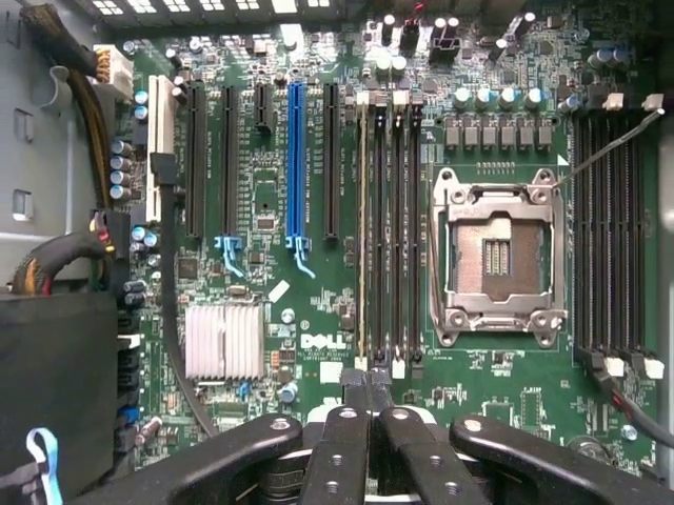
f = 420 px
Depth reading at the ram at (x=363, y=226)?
0.242 m
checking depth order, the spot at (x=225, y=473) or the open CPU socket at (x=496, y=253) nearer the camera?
The spot at (x=225, y=473)
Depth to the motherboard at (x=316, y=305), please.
0.249 m
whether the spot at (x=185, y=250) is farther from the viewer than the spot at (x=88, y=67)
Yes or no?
Yes
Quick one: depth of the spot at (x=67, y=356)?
0.192 m
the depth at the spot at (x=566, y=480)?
0.081 m
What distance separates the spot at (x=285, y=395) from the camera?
0.242 m
